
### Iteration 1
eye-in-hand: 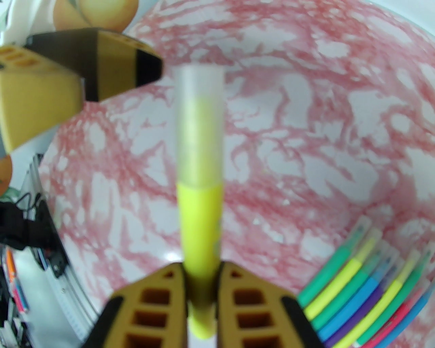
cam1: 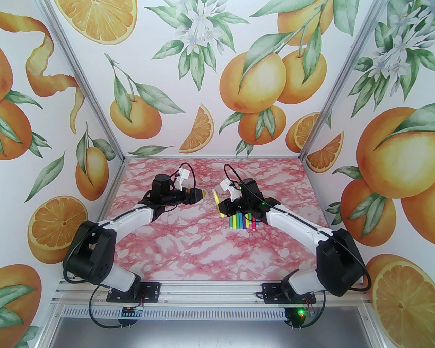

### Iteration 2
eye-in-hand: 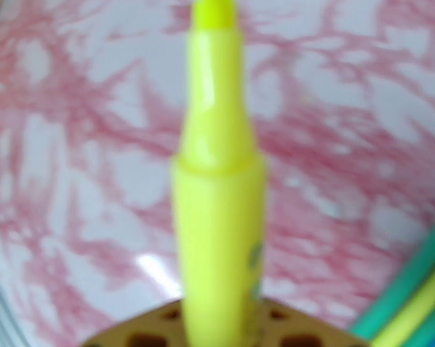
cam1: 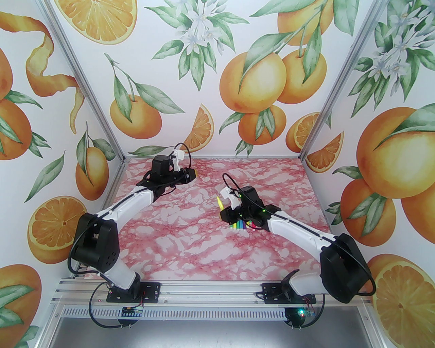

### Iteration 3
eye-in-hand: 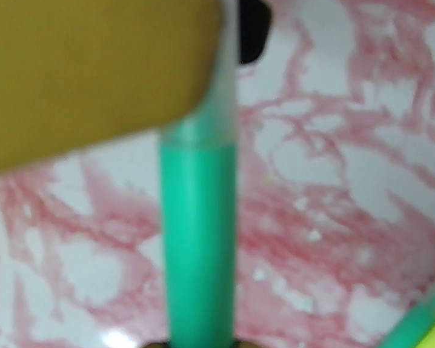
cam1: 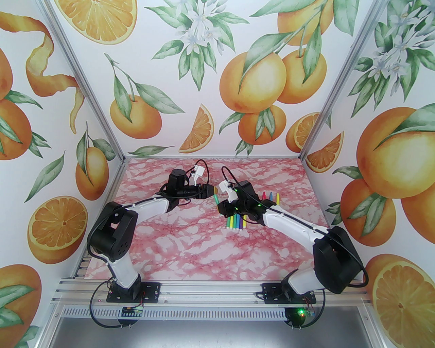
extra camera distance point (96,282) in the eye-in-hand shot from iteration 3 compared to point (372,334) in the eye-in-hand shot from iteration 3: 0.064 m.
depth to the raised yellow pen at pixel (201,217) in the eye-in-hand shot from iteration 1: 0.069 m.
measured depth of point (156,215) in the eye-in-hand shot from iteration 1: 0.283 m.
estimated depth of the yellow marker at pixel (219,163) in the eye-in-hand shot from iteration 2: 0.050 m.
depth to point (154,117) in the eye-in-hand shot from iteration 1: 0.338 m.
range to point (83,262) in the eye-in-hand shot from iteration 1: 0.325 m.
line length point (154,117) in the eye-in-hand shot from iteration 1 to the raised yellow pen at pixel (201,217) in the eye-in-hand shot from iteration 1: 0.293 m.
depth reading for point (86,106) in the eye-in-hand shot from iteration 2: 0.298 m.
